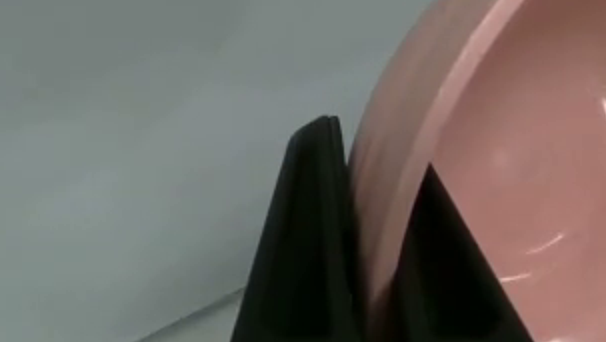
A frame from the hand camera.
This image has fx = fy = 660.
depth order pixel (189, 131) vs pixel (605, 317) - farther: pixel (189, 131)
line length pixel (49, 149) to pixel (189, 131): 66 mm
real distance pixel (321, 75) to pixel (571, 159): 182 mm
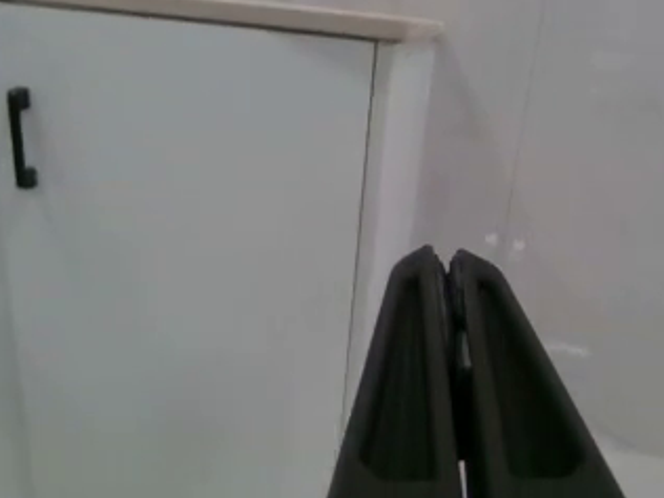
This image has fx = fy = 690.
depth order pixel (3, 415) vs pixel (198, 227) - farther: pixel (3, 415)
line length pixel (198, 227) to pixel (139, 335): 164 mm
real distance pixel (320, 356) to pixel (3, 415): 462 mm
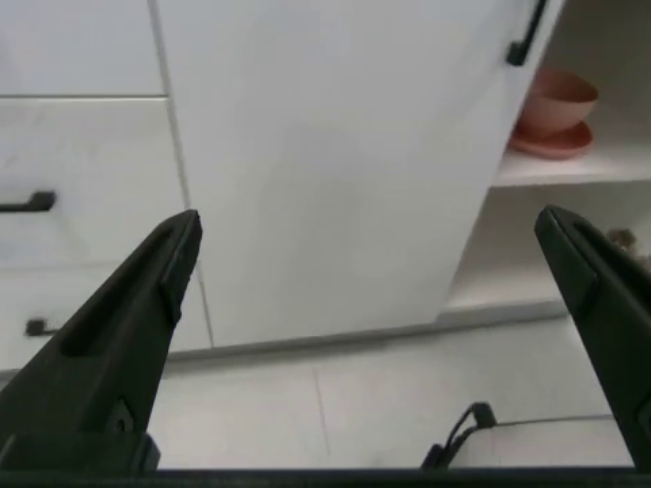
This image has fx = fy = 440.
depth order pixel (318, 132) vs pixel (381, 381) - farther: pixel (381, 381)
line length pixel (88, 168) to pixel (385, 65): 324 mm
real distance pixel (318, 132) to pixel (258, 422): 511 mm
